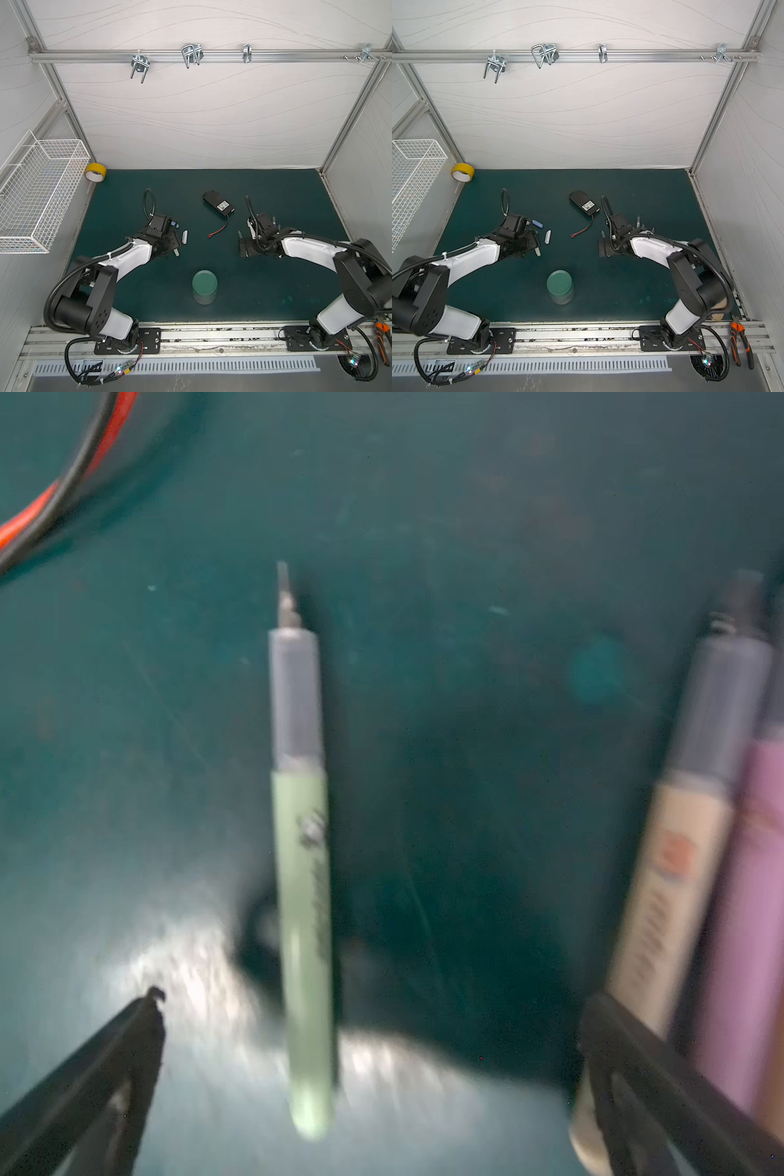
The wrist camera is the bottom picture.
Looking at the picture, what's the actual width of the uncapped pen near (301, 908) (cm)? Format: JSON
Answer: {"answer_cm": 1.3}
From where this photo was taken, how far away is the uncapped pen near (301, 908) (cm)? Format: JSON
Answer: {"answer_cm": 10.6}
